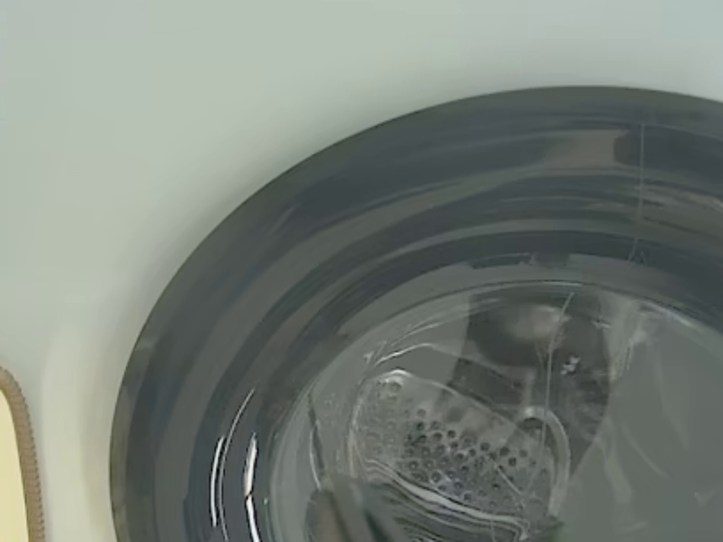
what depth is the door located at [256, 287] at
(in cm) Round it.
It's 48 centimetres away.
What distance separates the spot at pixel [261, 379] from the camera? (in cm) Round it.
It's about 53 centimetres away.
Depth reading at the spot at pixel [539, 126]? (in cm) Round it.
43 centimetres, roughly.
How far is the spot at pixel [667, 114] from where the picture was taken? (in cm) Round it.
Around 42 centimetres.
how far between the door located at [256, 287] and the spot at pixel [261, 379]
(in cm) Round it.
It comes to 8 centimetres.
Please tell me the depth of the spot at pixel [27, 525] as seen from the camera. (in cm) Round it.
About 56 centimetres.
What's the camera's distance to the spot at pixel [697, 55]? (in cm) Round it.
The depth is 43 centimetres.
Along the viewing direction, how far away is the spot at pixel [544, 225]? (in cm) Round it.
It's roughly 46 centimetres from the lens.
